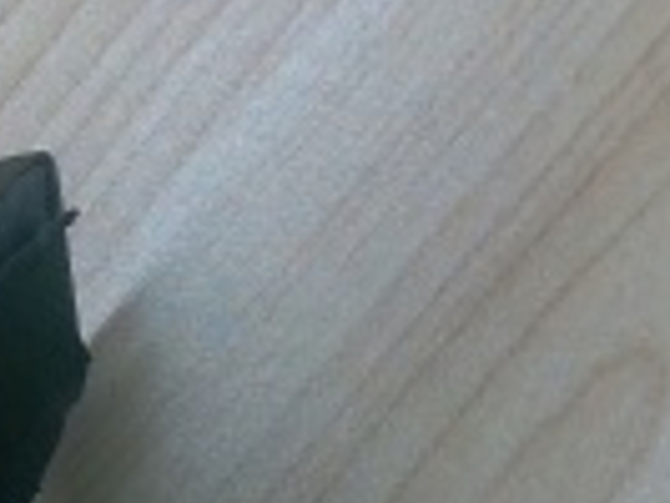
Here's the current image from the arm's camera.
The camera sees the point at (365, 414) at a depth of 10.0 centimetres.
In camera coordinates, the point at (465, 143) has a depth of 11.1 centimetres.
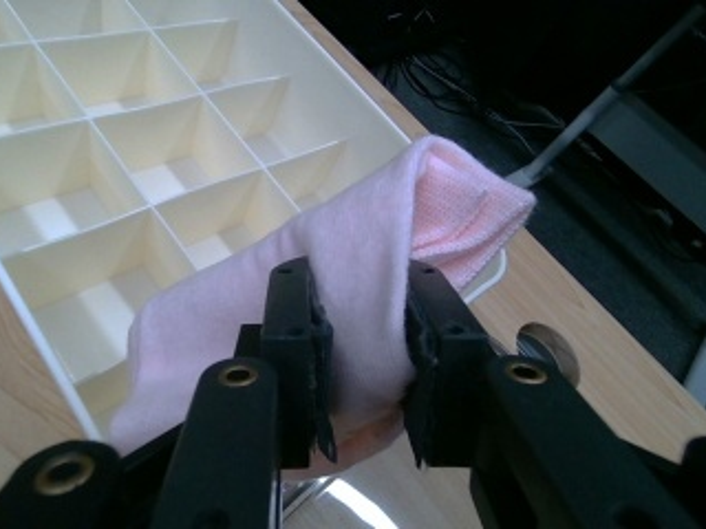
The camera sees the point at (56, 433) at a depth of 18.5 centimetres.
In camera coordinates, the point at (559, 477) has a depth of 5.1 centimetres.
